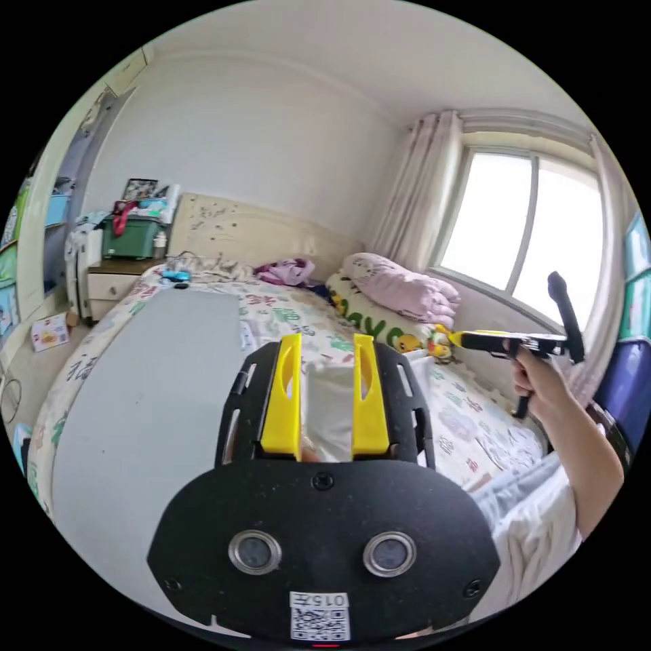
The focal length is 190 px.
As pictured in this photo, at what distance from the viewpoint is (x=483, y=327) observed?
108.3cm

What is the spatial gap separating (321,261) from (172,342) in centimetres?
172.4

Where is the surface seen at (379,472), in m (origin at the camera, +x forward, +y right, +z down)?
(0.047, 0.016, 0.043)

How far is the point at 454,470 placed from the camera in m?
0.368

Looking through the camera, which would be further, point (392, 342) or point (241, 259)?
point (241, 259)

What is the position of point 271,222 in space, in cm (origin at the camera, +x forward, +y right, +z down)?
(157.5, -52.6, -101.7)

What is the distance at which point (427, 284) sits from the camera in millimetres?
923

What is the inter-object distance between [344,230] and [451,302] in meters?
1.453

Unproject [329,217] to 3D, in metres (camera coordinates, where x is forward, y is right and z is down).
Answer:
(1.841, 0.017, -1.226)

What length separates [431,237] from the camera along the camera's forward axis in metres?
1.432

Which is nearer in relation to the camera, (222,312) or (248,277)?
(222,312)

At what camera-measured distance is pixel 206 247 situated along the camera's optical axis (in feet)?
4.455

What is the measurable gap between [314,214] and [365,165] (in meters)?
0.886

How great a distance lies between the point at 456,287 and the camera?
1.267 m

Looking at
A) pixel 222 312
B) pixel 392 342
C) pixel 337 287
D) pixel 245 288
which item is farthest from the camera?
pixel 337 287

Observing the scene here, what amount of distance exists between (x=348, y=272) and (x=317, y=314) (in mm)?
483

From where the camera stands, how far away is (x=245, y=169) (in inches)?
49.22

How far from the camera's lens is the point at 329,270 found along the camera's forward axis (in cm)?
203.1

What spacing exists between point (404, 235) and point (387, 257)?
0.893 feet

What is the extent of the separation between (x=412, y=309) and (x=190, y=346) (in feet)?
3.275

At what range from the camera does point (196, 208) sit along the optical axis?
118.9 cm

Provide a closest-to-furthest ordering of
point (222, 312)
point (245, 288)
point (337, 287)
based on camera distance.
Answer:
1. point (222, 312)
2. point (245, 288)
3. point (337, 287)

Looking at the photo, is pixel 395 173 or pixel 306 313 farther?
pixel 395 173
